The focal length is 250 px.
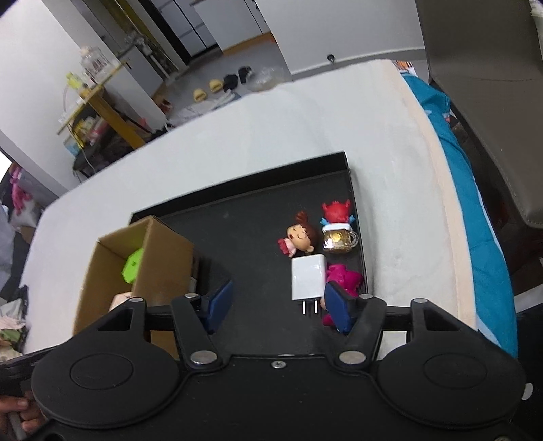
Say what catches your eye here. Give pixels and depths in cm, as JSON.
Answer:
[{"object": "white charger", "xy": [308, 277], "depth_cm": 25.1}, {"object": "black tray", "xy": [238, 217], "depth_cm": 35.2}, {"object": "gold mug", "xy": [338, 227], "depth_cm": 26.0}]

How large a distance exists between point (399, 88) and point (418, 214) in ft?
0.811

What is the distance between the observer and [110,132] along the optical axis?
128.2 cm

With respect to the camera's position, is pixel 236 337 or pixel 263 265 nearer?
pixel 236 337

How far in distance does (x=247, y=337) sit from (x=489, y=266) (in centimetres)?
26.9

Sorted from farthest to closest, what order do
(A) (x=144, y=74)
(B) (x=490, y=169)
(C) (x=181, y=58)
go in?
(C) (x=181, y=58) → (A) (x=144, y=74) → (B) (x=490, y=169)

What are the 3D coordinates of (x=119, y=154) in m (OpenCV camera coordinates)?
(-1.076, -0.469, 1.402)

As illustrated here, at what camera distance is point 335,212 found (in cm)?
27.2

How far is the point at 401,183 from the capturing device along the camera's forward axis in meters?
0.275

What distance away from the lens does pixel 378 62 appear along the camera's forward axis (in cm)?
41.3

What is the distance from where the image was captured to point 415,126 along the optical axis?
301 millimetres

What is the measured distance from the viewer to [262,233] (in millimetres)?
322

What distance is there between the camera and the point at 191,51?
2388 millimetres

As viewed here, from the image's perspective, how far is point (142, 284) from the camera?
9.06 inches

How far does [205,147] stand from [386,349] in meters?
0.475

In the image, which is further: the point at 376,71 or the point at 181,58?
the point at 181,58

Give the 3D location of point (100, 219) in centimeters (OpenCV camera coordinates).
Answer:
(-48.8, -1.5, 56.2)

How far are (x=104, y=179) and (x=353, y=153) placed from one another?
2.621 feet
